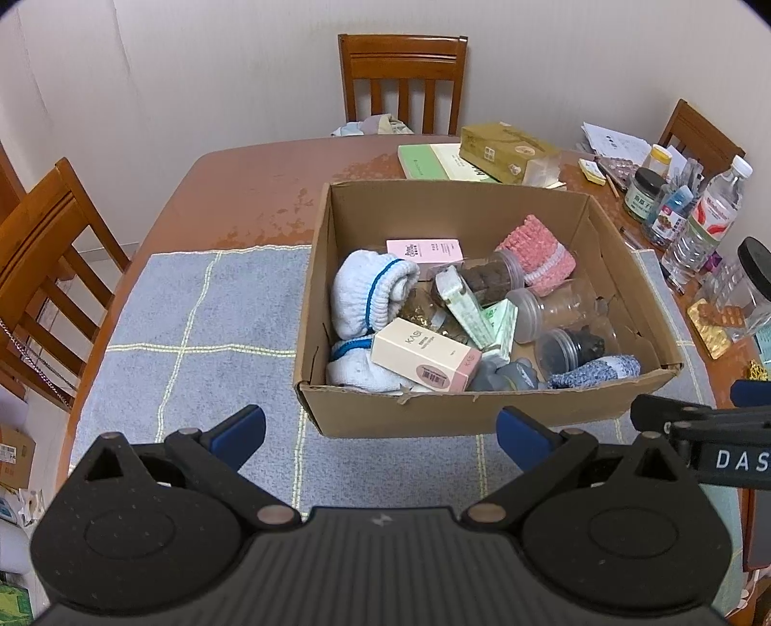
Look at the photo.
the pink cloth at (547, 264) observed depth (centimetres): 35.5
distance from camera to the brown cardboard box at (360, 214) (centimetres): 35.9
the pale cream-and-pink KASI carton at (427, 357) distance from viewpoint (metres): 0.258
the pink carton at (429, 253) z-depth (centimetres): 37.4
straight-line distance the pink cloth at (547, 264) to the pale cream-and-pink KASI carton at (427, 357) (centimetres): 19.6
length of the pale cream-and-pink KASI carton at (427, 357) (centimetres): 7.8
